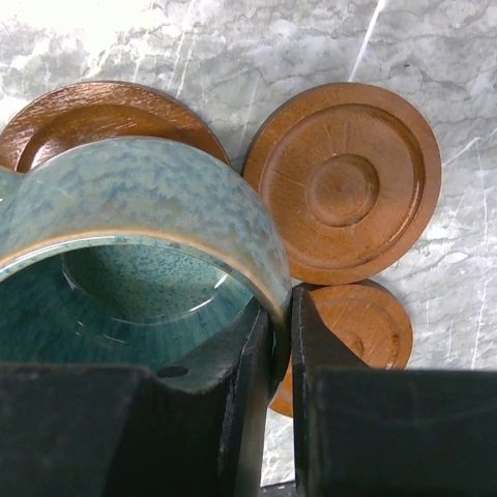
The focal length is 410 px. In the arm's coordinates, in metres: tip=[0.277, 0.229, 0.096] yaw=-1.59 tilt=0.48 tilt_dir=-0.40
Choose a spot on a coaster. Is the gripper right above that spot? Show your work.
Coaster: at (359, 313)
Spot straight below the gripper: (260, 218)
Offset right in the picture ≈ 0.058 m
Offset up in the picture ≈ -0.064 m
Picture right, in the arm's axes = (cos(yaw), sin(yaw)) = (cos(-1.59), sin(-1.59)) = (-0.019, -1.000)
Picture up, in the arm's axes = (-sin(yaw), cos(yaw)) = (1.000, -0.019)
Move = offset right × picture right + offset up × picture up = 0.058 × (-0.019, -1.000) + (-0.064) × (1.000, -0.019) = (-0.065, -0.057) m
Goal = tip + move = (0.277, 0.229) + (-0.065, -0.057) = (0.212, 0.172) m
Distance to move = √((-0.065)² + (-0.057)²) = 0.086 m
Lined up (within 0.02 m)? 0.086 ≥ 0.02, so no
